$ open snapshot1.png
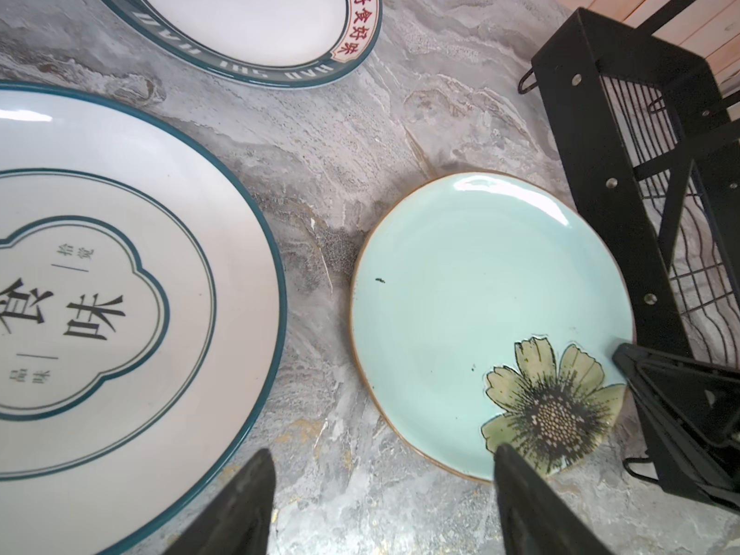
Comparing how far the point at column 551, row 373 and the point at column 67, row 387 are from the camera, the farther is the point at column 551, row 373.
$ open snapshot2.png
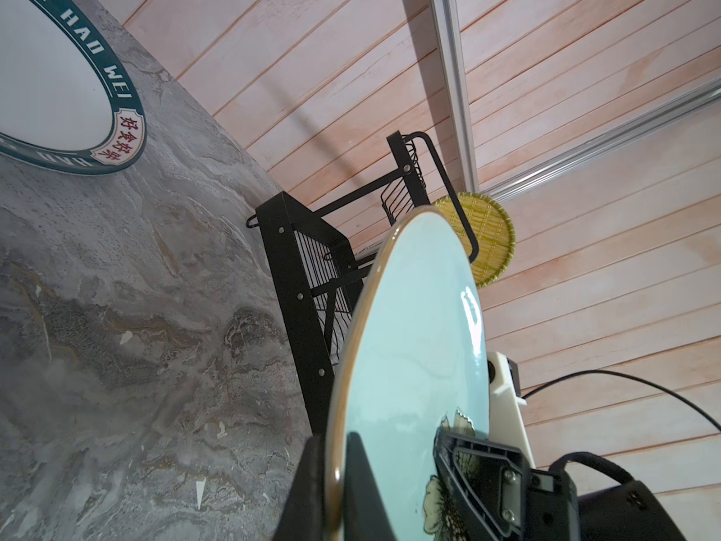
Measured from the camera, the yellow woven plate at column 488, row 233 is 23.3 in away.
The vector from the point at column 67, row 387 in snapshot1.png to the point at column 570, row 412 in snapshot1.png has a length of 11.3 in.
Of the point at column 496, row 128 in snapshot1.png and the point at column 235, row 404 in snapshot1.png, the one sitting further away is the point at column 496, row 128 in snapshot1.png.
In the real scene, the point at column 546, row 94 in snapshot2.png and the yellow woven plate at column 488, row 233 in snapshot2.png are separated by 13.0 in, point to point.
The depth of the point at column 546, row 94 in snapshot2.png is 26.8 in.
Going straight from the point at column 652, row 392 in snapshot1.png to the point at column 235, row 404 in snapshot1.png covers 10.1 in.
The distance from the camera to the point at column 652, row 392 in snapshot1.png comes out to 7.5 in.
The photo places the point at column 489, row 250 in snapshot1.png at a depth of 9.1 in.
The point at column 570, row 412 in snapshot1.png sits 8.1 in from the camera.
